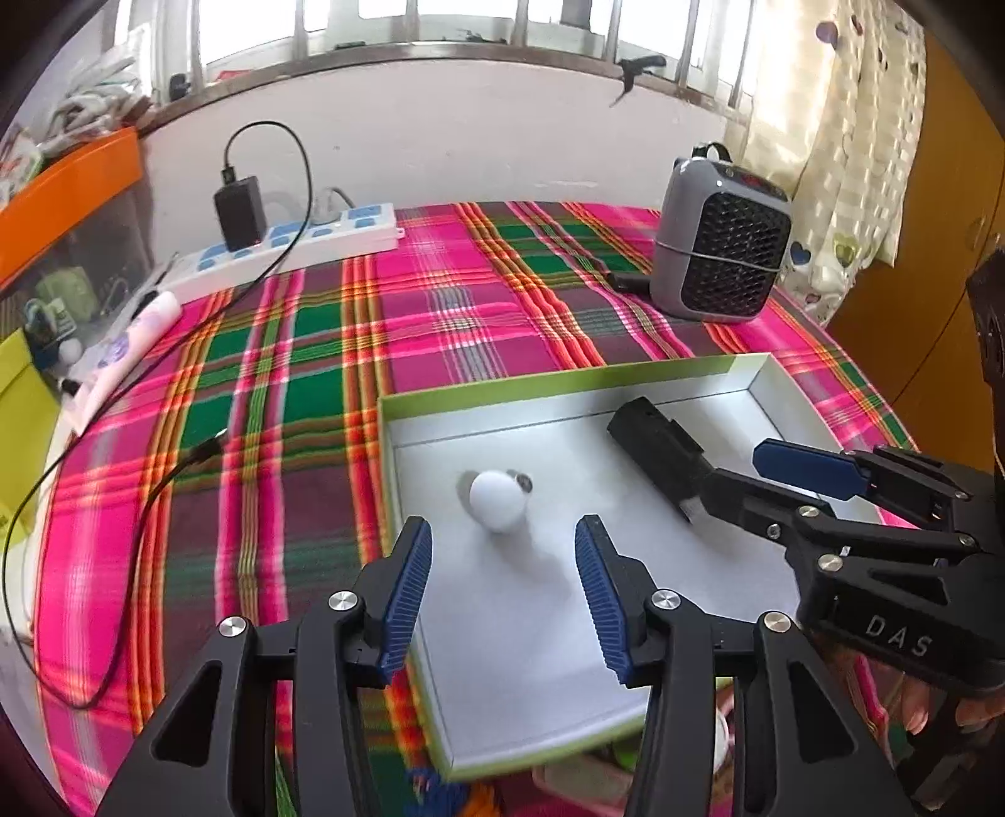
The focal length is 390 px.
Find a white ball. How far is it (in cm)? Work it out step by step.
Location: (497, 500)
Opposite edges: (474, 480), (519, 521)
Apparent span = √((519 − 474)² + (521 − 480)²) = 61 px
Real span ≈ 2.4 cm
Depth = focal length × real span / apparent span = 390 × 2.4 / 61 = 15.3 cm
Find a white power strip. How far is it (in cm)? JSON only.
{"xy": [361, 230], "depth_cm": 29.9}
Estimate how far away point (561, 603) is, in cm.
14.4
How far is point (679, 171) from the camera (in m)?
0.21
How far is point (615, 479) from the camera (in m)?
0.18
